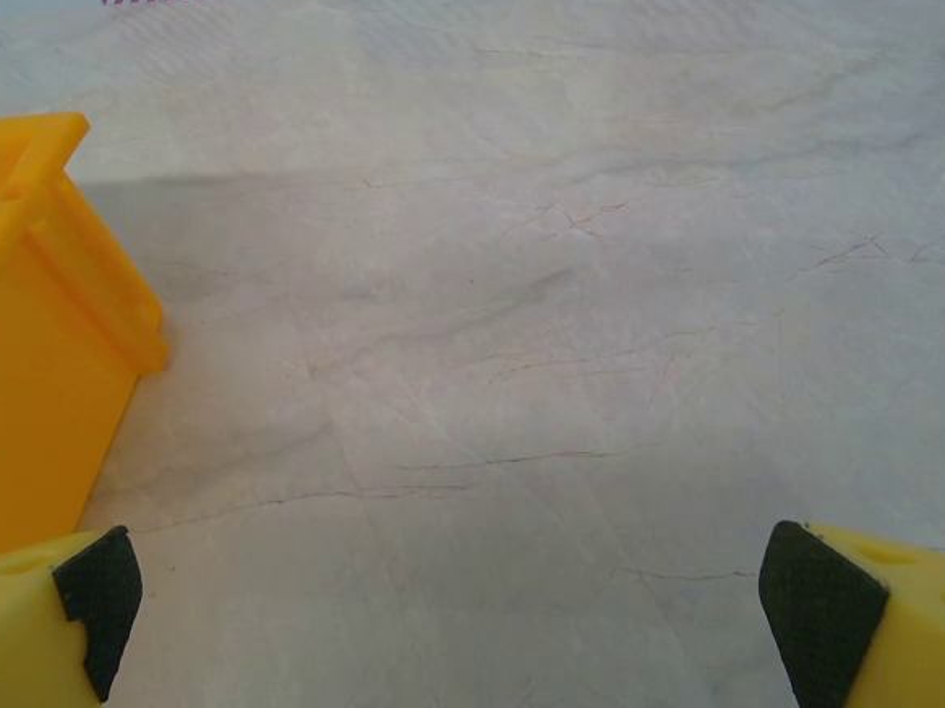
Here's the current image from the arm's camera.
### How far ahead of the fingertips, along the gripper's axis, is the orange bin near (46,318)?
In the pointing direction, the distance still to close between the jaws and the orange bin near (46,318) is 7.9 centimeters.

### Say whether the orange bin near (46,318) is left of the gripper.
Yes

